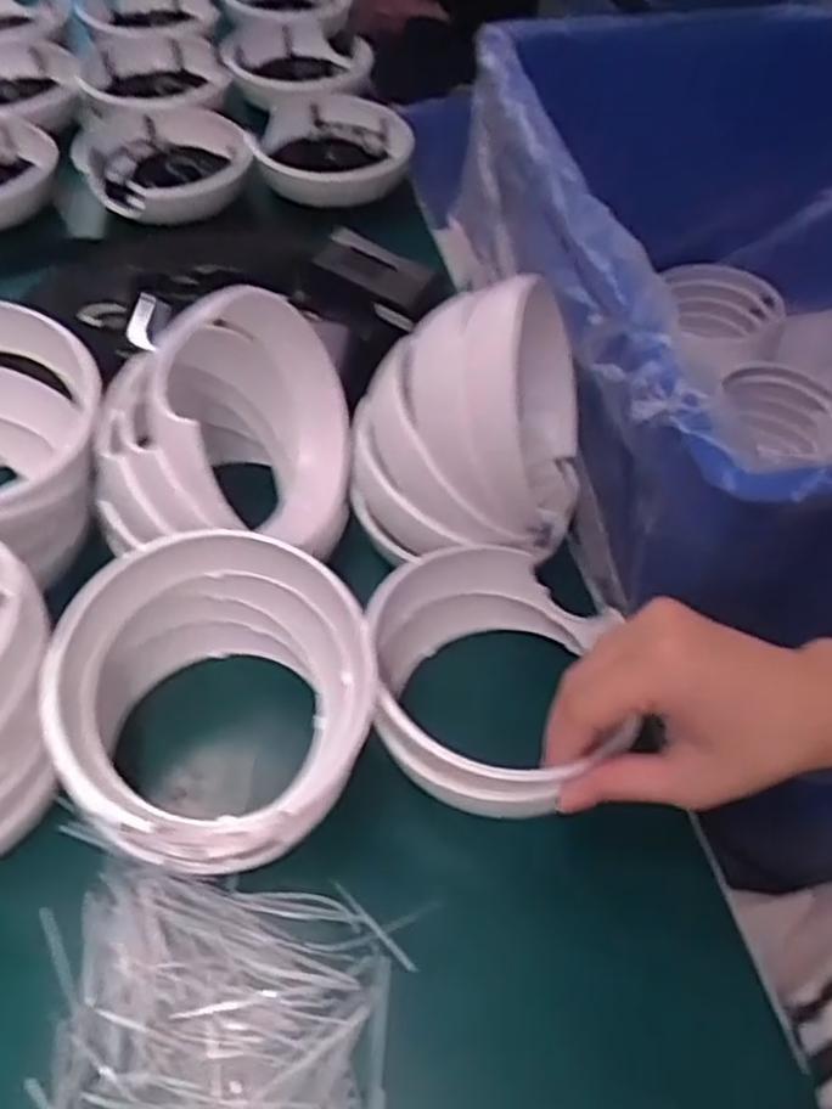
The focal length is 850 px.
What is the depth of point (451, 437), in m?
0.36
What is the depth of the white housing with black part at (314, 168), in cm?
64.4
